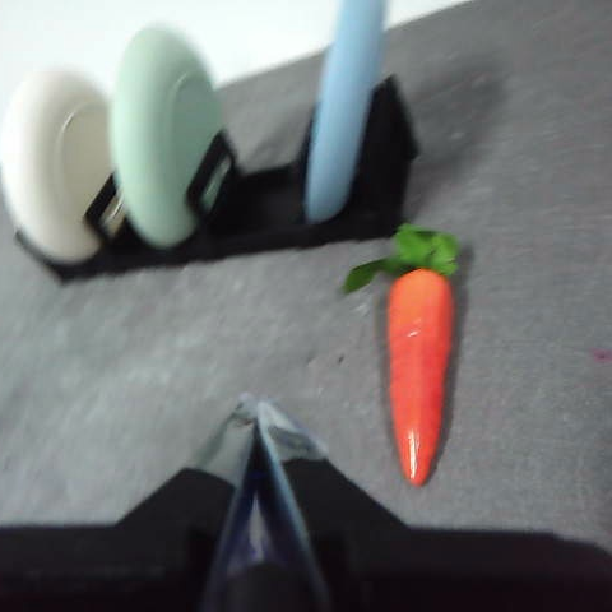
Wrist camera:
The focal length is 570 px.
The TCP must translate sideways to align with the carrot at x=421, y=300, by 10 centimeters to the right.
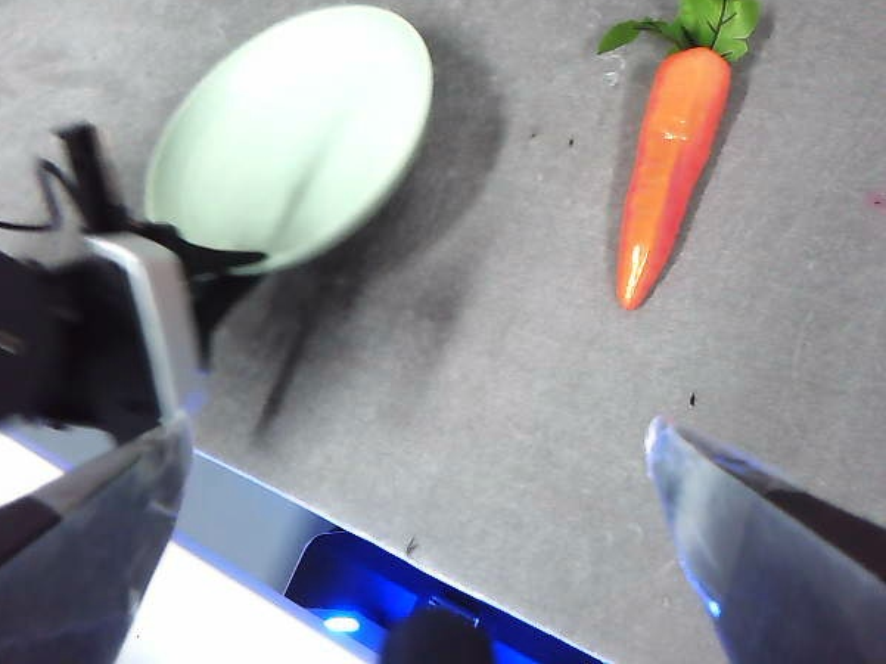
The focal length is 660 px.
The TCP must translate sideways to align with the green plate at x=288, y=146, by 9 centimeters to the left.
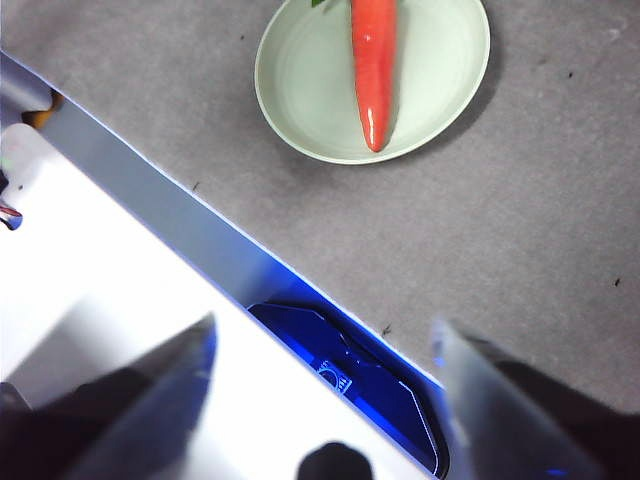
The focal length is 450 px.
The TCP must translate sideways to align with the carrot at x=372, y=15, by 4 centimeters to the right.
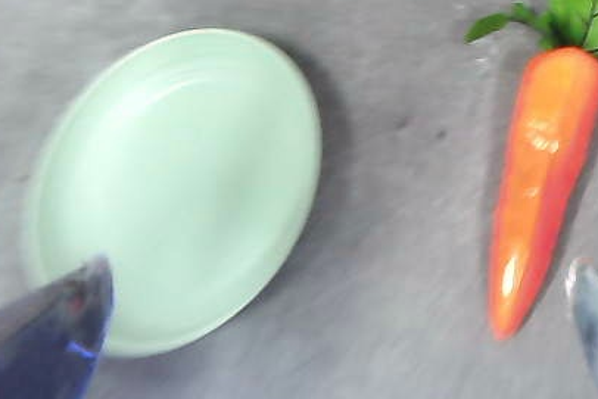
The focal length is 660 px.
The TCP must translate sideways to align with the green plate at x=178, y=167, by 11 centimeters to the left.
